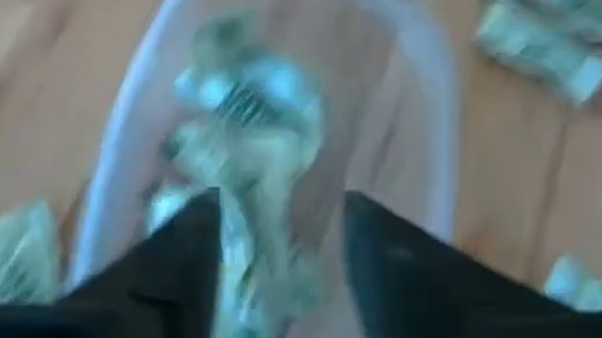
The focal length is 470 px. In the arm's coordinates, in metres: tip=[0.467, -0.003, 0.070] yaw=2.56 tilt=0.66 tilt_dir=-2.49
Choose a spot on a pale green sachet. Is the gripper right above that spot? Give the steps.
Pale green sachet: pixel (246, 289)
Spot straight below the gripper: (235, 230)
Gap right in the picture ≈ 0.003 m
Gap up in the picture ≈ -0.019 m
Picture right, in the arm's axes = (cos(yaw), sin(yaw)) = (cos(2.56), sin(2.56)) = (-0.836, 0.549)
Picture up, in the arm's axes = (-sin(yaw), cos(yaw)) = (-0.549, -0.836)
Move = gap right * picture right + gap up * picture up = 0.003 * (-0.836, 0.549) + (-0.019) * (-0.549, -0.836) = (0.008, 0.018) m
Goal = tip + move = (0.467, -0.003) + (0.008, 0.018) = (0.475, 0.015) m
Distance to move = sqrt(0.008^2 + 0.018^2) = 0.01970 m
Lined up (within 0.02 m)? 0.01970 < 0.02, so yes
